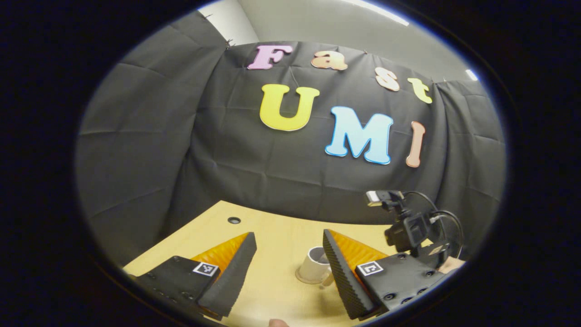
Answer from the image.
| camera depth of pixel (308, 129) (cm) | 81.8 |
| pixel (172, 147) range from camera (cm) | 74.6 |
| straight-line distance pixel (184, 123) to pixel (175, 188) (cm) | 55.7 |
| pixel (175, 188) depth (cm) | 85.2 |
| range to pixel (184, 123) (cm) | 79.4 |
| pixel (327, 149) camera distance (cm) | 81.5 |
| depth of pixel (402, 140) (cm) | 75.9 |
